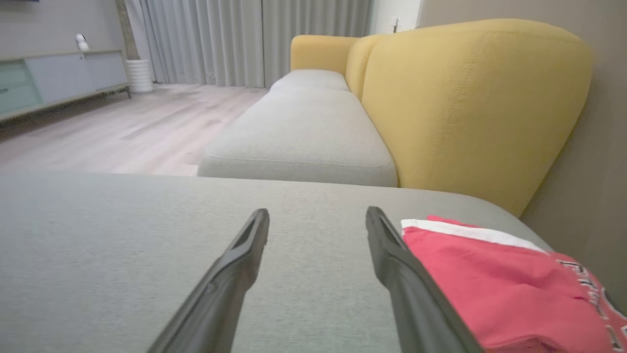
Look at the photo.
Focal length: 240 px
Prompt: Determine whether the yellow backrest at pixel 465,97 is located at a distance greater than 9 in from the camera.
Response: Yes

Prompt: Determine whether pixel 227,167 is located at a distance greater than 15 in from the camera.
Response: Yes

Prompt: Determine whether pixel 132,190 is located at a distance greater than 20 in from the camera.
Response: No

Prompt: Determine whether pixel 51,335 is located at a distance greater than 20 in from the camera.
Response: No

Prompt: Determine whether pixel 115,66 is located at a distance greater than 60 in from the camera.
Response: Yes

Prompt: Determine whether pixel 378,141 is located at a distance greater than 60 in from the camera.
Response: No

